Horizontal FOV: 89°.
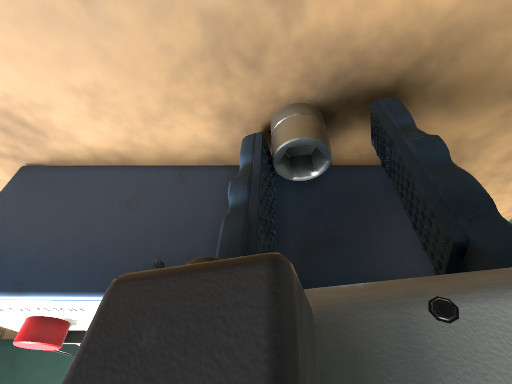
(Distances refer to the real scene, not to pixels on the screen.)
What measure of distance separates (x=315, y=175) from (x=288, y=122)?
28 mm

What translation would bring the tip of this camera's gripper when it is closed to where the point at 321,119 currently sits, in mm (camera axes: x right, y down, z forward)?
(23, -12, -11)

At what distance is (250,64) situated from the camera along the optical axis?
0.369 ft

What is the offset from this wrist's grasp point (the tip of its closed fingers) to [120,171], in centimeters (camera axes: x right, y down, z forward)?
(-8.8, 1.1, 2.0)

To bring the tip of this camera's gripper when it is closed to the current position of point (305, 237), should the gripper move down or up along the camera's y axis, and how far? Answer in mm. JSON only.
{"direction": "down", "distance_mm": 44}

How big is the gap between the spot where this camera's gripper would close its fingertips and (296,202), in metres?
0.032

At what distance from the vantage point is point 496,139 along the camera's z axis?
0.142 meters

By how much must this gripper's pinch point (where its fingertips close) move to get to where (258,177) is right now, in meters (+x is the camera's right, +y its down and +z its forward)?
(-0.007, 0.017, -0.032)

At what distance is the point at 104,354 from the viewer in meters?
0.034

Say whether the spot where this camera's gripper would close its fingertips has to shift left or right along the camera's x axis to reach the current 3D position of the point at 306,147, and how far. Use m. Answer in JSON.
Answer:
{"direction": "right", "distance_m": 0.018}

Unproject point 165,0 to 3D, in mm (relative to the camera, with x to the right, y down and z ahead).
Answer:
(-33, -70, 95)

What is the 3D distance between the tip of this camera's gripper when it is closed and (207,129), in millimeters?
35

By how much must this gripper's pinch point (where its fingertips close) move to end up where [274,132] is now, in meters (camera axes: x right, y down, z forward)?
(0.001, -0.005, -0.011)

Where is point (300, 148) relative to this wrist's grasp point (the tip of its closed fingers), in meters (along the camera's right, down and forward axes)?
(0.015, 0.001, -0.003)

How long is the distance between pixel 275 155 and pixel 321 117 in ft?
0.103

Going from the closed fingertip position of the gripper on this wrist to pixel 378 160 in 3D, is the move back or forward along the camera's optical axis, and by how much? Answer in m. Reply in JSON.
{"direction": "forward", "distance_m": 0.020}

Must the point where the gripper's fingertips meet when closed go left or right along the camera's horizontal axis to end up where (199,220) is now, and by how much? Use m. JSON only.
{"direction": "left", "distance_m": 0.036}

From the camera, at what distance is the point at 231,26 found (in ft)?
0.332

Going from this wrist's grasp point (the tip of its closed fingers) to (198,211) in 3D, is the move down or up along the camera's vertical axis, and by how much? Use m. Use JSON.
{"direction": "down", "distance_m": 0.033}

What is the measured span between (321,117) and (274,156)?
0.104 ft
